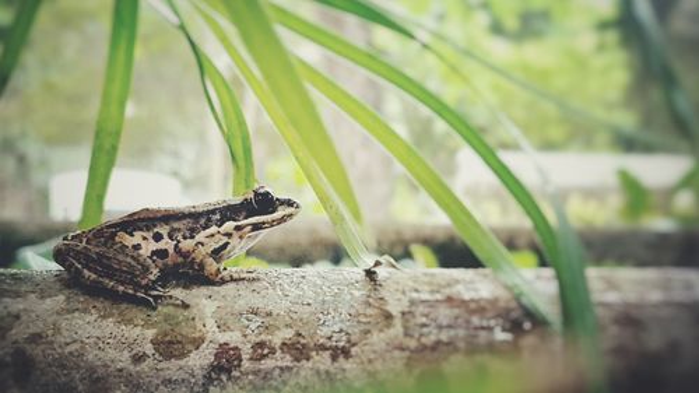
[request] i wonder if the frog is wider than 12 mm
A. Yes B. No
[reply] A
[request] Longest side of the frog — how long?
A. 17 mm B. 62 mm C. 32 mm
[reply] B
